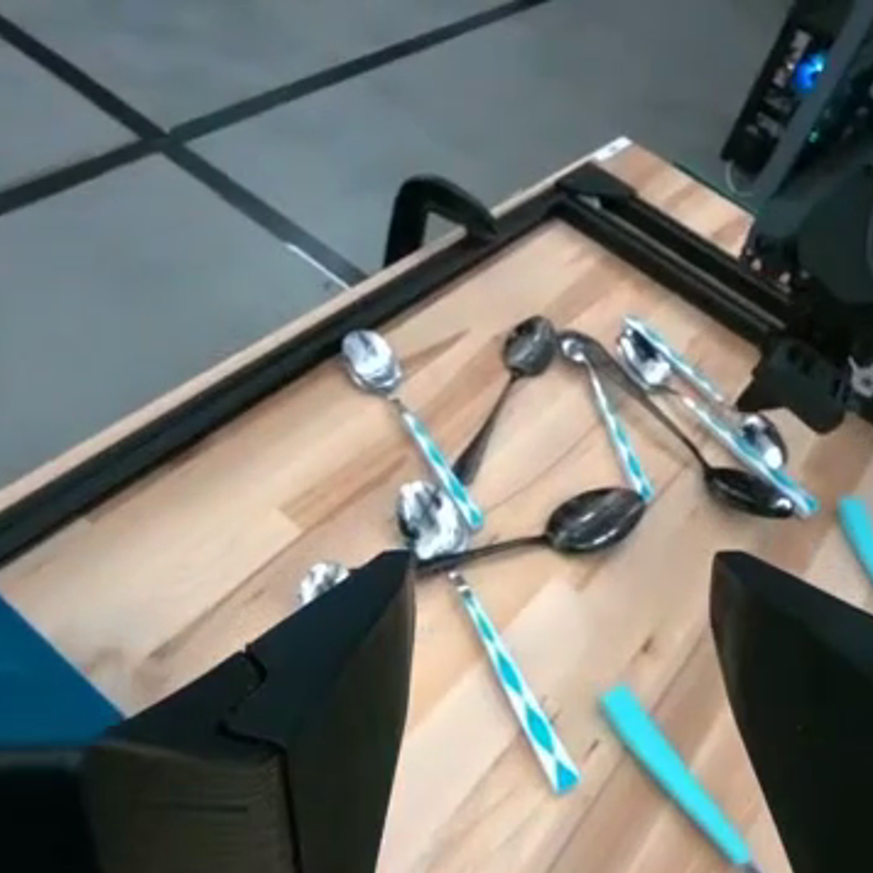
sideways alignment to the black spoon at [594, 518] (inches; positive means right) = 2.2
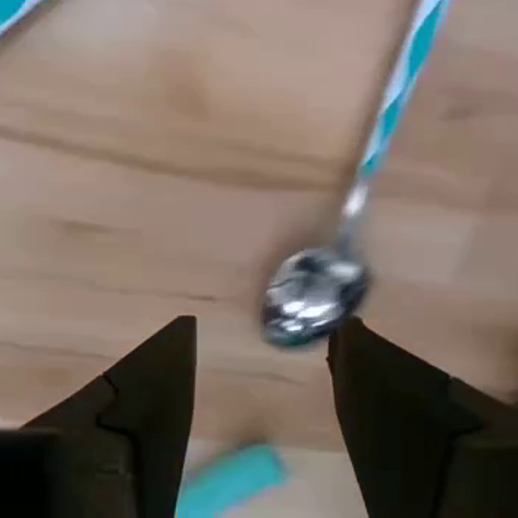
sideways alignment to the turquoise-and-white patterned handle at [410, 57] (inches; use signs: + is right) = 2.2
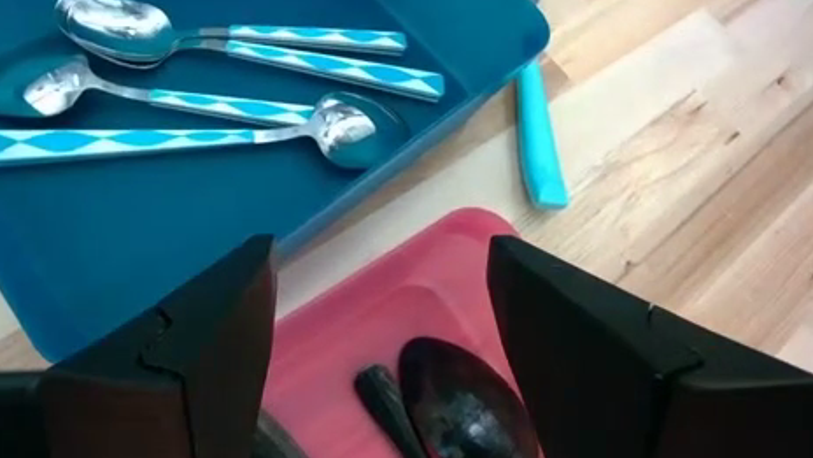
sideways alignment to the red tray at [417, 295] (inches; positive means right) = 1.2
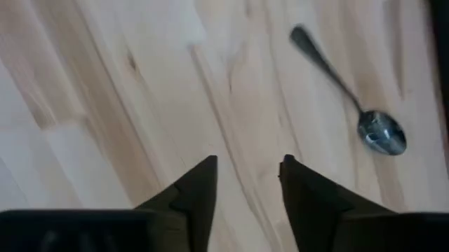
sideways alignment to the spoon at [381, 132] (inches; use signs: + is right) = 5.9
